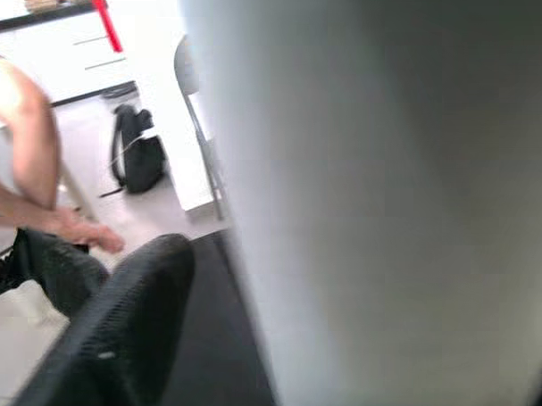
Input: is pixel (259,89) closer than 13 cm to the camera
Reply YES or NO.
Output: YES
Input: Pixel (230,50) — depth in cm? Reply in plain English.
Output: Estimated at 5.7 cm.
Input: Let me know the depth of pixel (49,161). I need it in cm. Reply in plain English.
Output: It's about 87.5 cm away.
